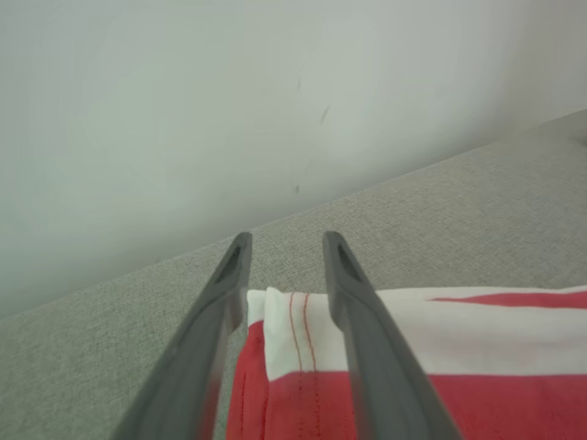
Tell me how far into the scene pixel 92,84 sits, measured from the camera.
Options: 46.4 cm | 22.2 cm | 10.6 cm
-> 22.2 cm
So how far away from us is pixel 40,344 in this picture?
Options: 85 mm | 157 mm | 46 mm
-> 157 mm
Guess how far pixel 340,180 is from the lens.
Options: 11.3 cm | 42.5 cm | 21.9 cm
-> 42.5 cm
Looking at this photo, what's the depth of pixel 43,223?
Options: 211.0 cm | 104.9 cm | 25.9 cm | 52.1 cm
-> 25.9 cm
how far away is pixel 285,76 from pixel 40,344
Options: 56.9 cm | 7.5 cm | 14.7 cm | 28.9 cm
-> 28.9 cm
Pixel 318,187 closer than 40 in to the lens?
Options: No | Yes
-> Yes
